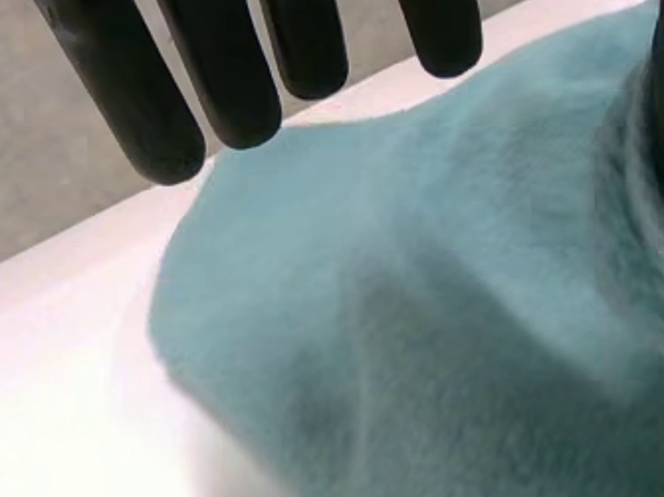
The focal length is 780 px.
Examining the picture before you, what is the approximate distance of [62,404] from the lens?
13.86 inches

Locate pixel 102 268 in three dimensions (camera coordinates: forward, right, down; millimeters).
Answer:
(500, -142, 12)

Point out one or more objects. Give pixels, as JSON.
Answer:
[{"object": "towel", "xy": [524, 442]}]

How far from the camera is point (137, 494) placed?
27.1 cm

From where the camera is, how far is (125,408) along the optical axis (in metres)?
0.32

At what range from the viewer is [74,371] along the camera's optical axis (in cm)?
37.6

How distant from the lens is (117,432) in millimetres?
310

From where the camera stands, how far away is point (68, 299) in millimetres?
467

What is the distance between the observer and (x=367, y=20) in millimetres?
654

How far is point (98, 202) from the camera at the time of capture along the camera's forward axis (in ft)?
2.14
